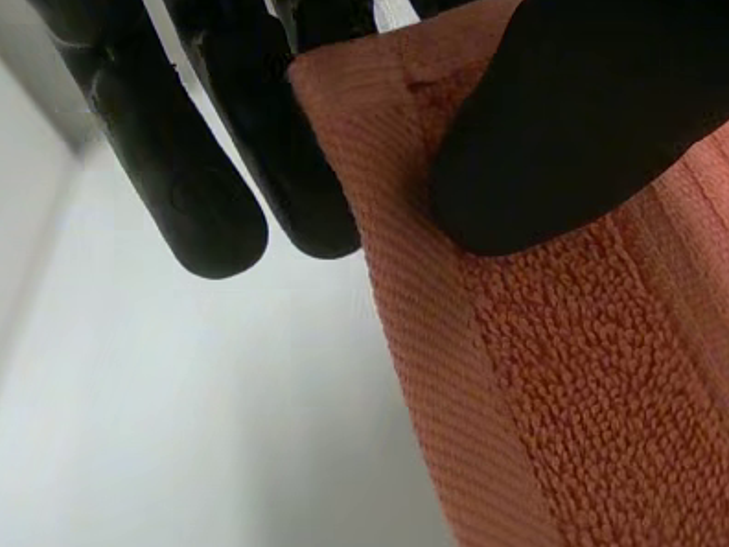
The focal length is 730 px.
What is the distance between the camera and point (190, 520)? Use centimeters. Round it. 27 centimeters.
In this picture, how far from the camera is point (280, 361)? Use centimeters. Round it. 32 centimeters.
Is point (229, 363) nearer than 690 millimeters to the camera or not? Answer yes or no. Yes.
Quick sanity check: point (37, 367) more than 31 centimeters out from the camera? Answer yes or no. Yes.
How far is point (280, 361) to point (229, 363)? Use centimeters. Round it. 3 centimeters.
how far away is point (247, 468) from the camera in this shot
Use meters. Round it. 0.28 meters.
